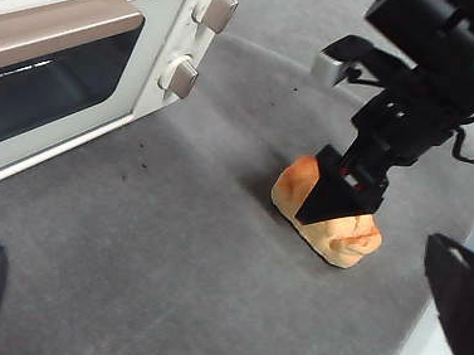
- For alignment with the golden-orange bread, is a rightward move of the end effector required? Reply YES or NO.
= YES
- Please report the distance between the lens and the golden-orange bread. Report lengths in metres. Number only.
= 0.493
